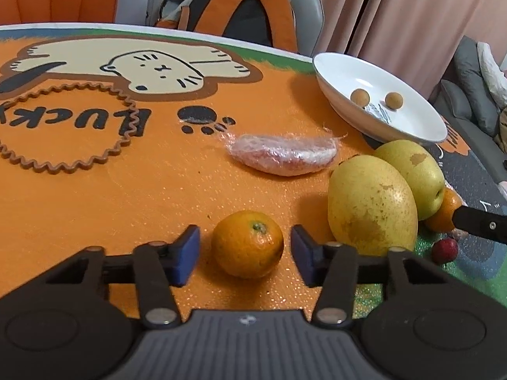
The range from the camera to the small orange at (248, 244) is 13.5 centimeters.
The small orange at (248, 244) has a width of 3.7 centimeters.
